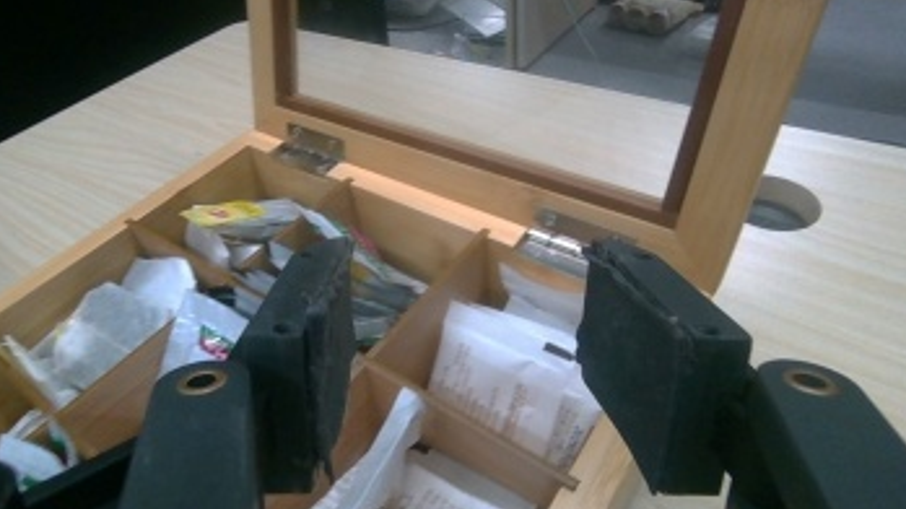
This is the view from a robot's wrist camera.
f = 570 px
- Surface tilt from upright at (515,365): 45 deg
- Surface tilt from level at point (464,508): 9 deg
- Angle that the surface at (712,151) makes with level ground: 70 deg
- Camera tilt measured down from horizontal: 45 deg
